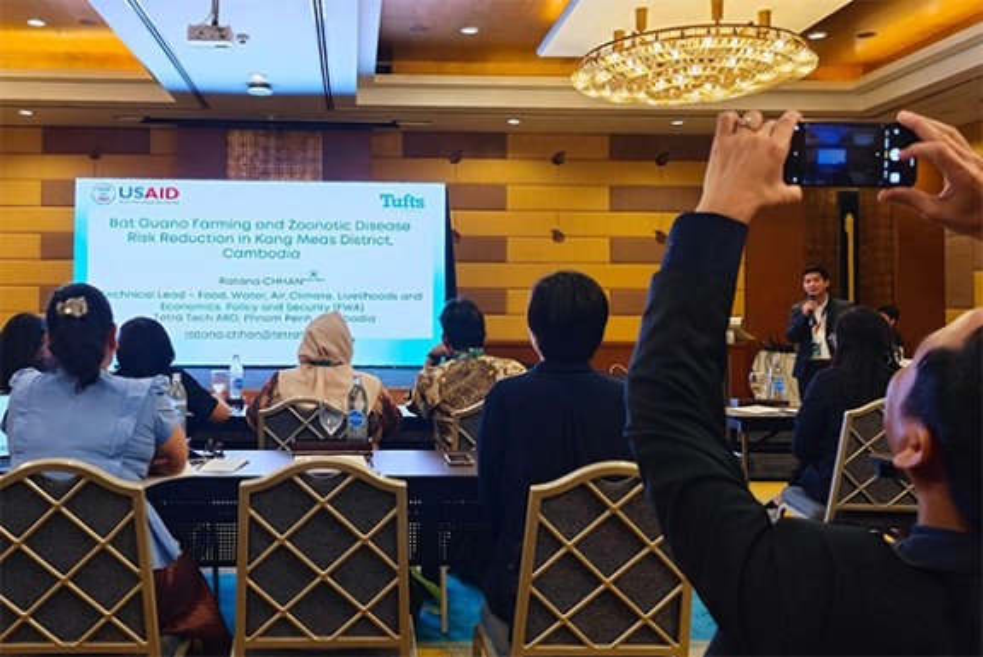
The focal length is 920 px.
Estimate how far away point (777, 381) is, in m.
6.02
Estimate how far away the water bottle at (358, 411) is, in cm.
337.2
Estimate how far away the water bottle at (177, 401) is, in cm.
331.6
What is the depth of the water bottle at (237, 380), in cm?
584.0
